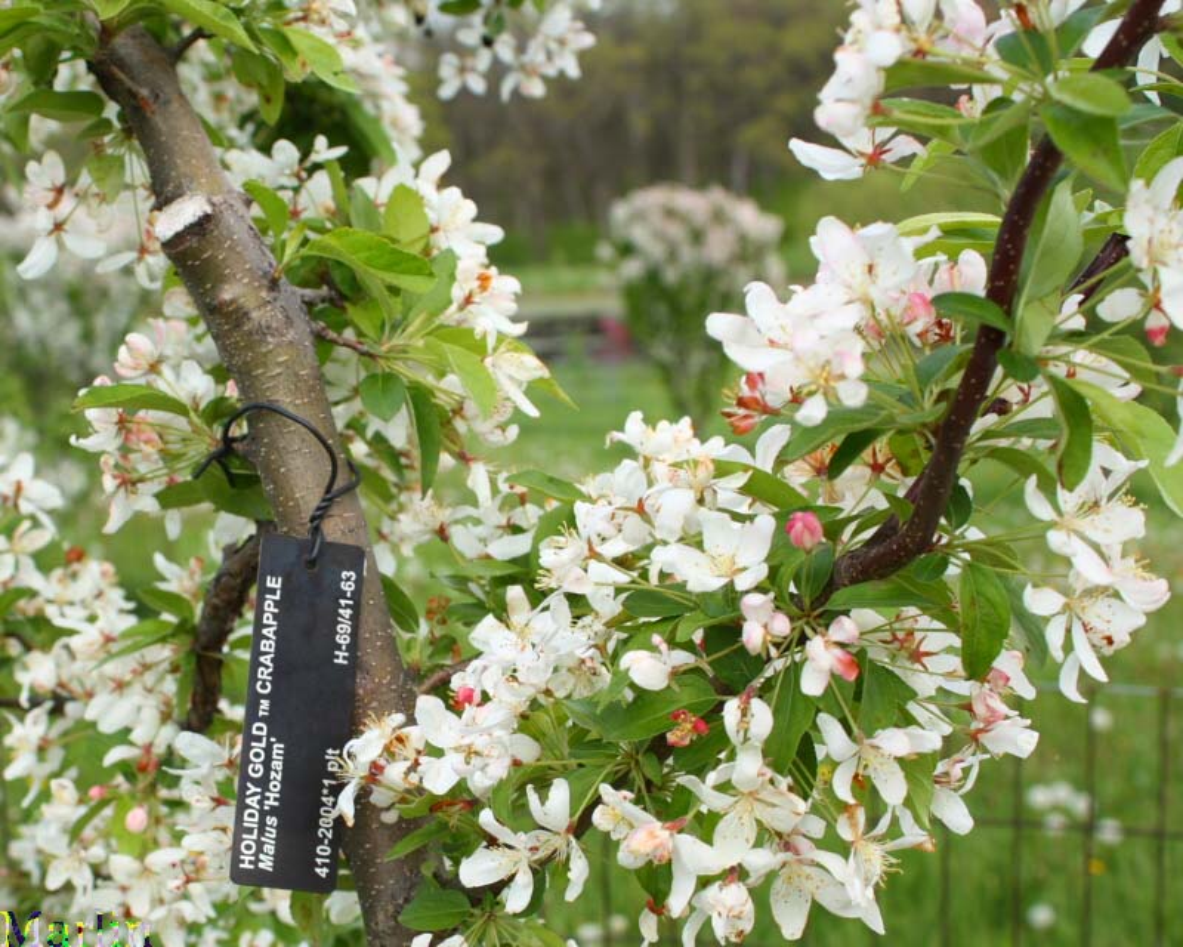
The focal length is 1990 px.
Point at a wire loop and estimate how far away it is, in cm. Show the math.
Location: (321, 440)
Endpoints: (226, 419), (331, 503)
Span in pixels = √((331 − 226)² + (503 − 419)²) = 134 px
Physical span ≈ 3.6 cm
Distance from the camera = focal length × physical span ÷ span in pixels = 1990 × 3.6 ÷ 134 = 53.5 cm
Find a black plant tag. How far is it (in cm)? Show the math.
Location: (296, 715)
Endpoints: (278, 887), (311, 543)
Span in pixels = √((311 − 278)² + (887 − 543)²) = 346 px
Physical span ≈ 9.1 cm
Distance from the camera = focal length × physical span ÷ span in pixels = 1990 × 9.1 ÷ 346 = 52.3 cm
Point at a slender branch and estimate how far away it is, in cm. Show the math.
Location: (221, 626)
Endpoints: (192, 730), (259, 524)
Span in pixels = √((259 − 192)² + (730 − 524)²) = 217 px
Physical span ≈ 6.6 cm
Distance from the camera = focal length × physical span ÷ span in pixels = 1990 × 6.6 ÷ 217 = 60.5 cm
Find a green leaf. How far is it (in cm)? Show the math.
Location: (646, 709)
Endpoints: (580, 724), (717, 694)
Span in pixels = √((717 − 580)² + (724 − 694)²) = 140 px
Physical span ≈ 3.3 cm
Distance from the camera = focal length × physical span ÷ span in pixels = 1990 × 3.3 ÷ 140 = 46.9 cm
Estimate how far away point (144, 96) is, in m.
0.56
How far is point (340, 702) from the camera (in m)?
0.53
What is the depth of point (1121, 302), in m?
0.44
